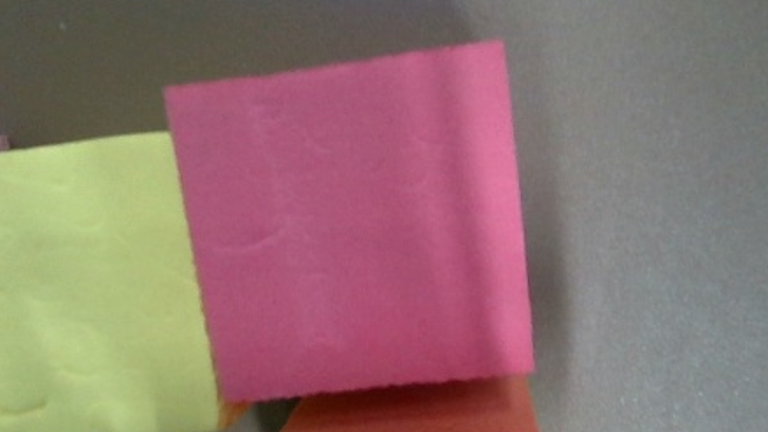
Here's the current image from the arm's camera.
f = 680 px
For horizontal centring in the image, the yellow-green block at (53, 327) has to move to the right.
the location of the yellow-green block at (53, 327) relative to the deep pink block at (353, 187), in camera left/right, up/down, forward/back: 6 cm to the left, 3 cm down and 1 cm forward
